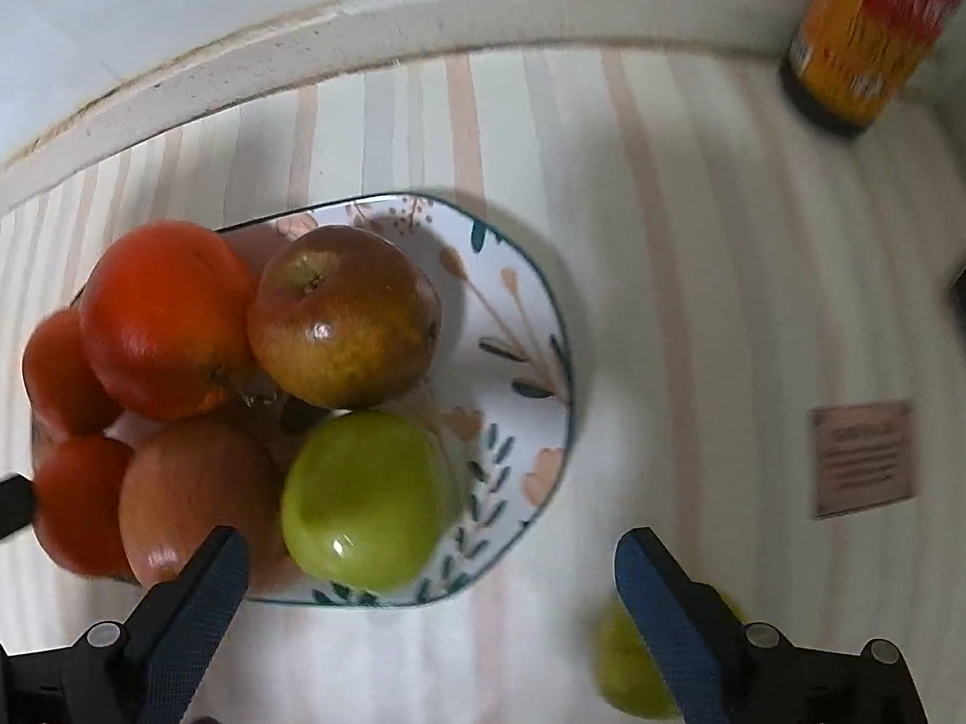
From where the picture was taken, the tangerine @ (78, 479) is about 15 centimetres away.
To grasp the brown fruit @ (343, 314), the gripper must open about 6 centimetres.
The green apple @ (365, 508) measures 5 centimetres across.
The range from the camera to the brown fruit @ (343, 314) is 14 centimetres.
